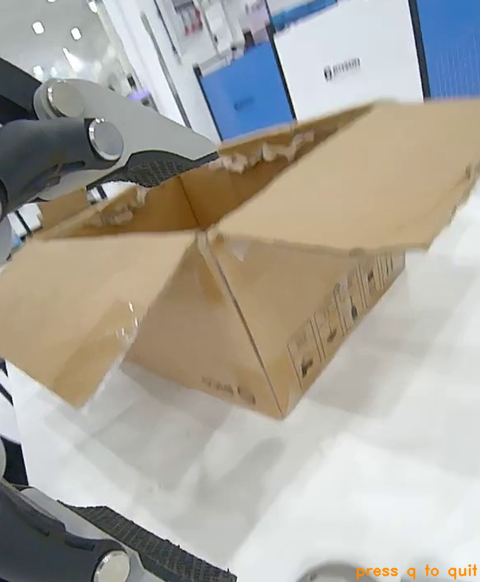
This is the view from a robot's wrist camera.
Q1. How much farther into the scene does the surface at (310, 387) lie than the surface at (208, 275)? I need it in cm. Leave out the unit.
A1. 6.9

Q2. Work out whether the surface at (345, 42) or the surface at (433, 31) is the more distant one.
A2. surface at (345, 42)

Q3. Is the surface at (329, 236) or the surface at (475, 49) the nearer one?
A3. surface at (329, 236)

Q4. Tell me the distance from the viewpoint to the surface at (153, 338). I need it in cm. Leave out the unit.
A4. 37.2

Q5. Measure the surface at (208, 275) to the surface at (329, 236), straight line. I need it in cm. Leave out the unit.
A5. 8.6

